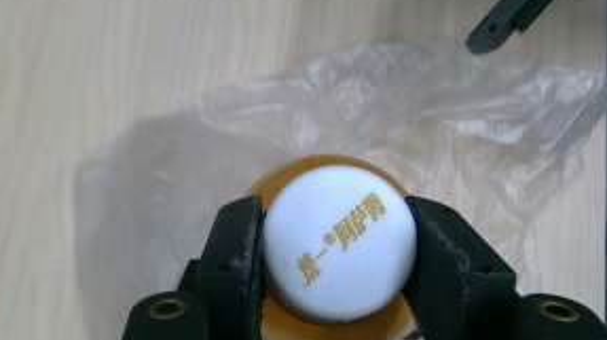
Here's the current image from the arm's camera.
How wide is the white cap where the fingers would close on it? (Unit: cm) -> 3.0 centimeters.
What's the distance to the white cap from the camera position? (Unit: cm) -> 9.1 centimeters.
